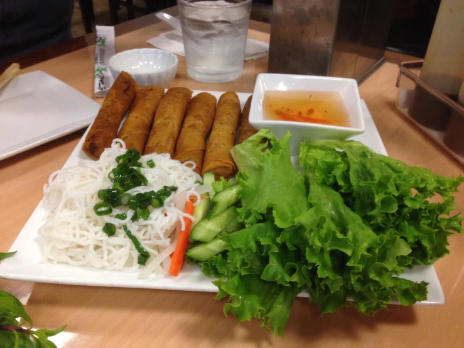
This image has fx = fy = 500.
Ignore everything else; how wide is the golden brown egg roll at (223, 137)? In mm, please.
22 mm
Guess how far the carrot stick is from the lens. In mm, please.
331 mm
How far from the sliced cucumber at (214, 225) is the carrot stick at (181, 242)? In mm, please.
25 mm
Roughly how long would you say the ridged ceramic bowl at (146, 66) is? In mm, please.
76 mm
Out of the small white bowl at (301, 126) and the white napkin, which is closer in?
The small white bowl
